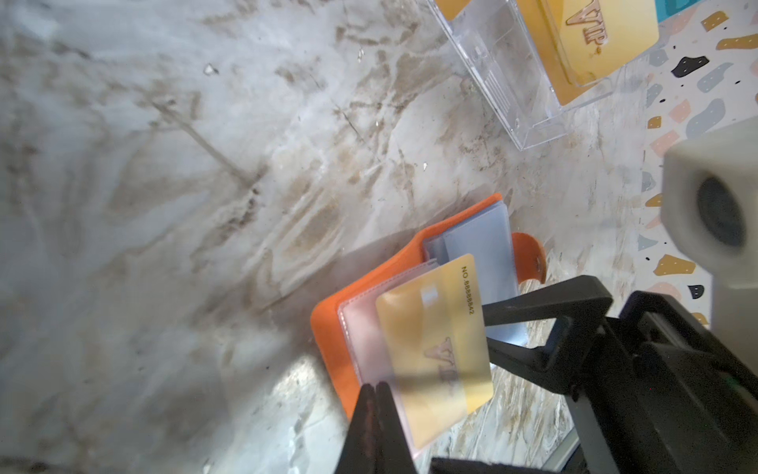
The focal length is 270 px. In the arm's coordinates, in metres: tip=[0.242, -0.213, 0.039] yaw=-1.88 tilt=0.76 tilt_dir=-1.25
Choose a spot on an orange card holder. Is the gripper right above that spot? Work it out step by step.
Orange card holder: at (530, 260)
Going straight down, the gripper lands at: (343, 381)
Offset right in the image ≈ 0.140 m
Offset up in the image ≈ 0.039 m
Image right, in the arm's axes = (cos(yaw), sin(yaw)) = (cos(-1.88), sin(-1.88)) = (-0.304, -0.953)
Image up, in the arm's axes = (-sin(yaw), cos(yaw)) = (0.953, -0.304)
Move = offset right * image right + offset up * image up = 0.140 * (-0.304, -0.953) + 0.039 * (0.953, -0.304) = (-0.005, -0.145) m
New position = tip + move = (0.242, -0.213) + (-0.005, -0.145) = (0.237, -0.358) m
Distance to move = sqrt((-0.005)^2 + (-0.145)^2) = 0.145 m
Lined up (within 0.02 m)? 0.145 >= 0.02, so no
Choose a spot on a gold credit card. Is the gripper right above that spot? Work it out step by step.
Gold credit card: at (430, 311)
Going straight down, the gripper lands at: (343, 381)
Offset right in the image ≈ 0.039 m
Offset up in the image ≈ 0.023 m
Image right, in the arm's axes = (cos(yaw), sin(yaw)) = (cos(-1.88), sin(-1.88)) = (-0.304, -0.953)
Image up, in the arm's axes = (-sin(yaw), cos(yaw)) = (0.953, -0.304)
Move = offset right * image right + offset up * image up = 0.039 * (-0.304, -0.953) + 0.023 * (0.953, -0.304) = (0.010, -0.044) m
New position = tip + move = (0.242, -0.213) + (0.010, -0.044) = (0.252, -0.257) m
Distance to move = sqrt(0.010^2 + (-0.044)^2) = 0.045 m
Lined up (within 0.02 m)? 0.045 >= 0.02, so no
